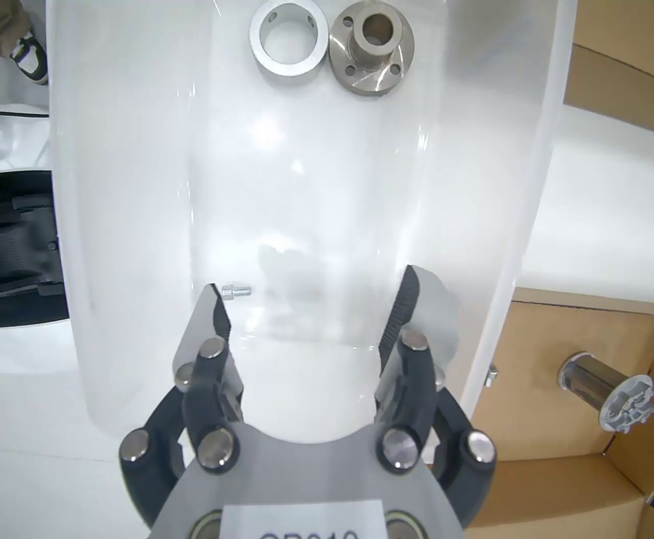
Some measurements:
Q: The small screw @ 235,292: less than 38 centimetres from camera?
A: yes
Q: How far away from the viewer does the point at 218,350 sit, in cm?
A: 8.4 centimetres
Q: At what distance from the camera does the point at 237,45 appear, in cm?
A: 16.1 centimetres
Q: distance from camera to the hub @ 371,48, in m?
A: 0.140 metres
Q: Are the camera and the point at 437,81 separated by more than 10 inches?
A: no
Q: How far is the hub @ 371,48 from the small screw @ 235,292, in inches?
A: 7.7 inches
